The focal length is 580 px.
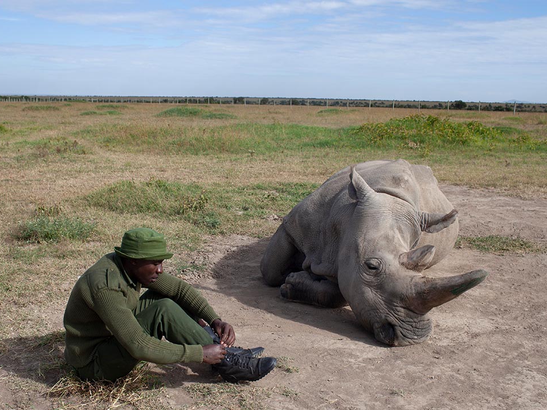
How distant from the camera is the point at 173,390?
375 cm

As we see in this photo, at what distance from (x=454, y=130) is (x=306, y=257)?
13.2m

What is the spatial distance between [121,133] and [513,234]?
11.8 metres

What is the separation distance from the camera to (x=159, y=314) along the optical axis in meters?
3.74

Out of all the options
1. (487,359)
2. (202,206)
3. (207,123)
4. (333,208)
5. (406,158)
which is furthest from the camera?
(207,123)

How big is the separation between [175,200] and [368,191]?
419cm

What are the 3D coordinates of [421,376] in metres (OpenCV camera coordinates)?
(1.01, 1.18, 4.05)

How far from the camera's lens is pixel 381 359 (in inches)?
168

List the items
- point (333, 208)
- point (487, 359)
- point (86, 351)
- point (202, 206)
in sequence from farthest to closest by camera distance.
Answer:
1. point (202, 206)
2. point (333, 208)
3. point (487, 359)
4. point (86, 351)

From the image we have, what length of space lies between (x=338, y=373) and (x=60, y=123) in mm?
22412

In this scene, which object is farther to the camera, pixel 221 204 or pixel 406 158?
pixel 406 158

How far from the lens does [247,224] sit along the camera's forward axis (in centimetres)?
803

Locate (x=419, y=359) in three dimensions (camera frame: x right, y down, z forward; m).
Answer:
(1.06, 1.13, 4.31)

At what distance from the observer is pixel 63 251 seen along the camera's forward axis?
6.45 meters

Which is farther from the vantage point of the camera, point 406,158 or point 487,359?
point 406,158

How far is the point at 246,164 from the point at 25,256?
25.0ft

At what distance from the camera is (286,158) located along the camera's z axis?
14.5 m

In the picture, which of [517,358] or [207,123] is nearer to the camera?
[517,358]

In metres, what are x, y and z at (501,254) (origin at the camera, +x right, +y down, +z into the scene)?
(2.73, 0.60, 7.13)

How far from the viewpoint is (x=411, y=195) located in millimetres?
5516

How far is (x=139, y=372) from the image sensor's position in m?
3.83

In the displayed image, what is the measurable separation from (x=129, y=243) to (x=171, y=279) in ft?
2.08

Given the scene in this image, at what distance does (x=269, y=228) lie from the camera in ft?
26.0
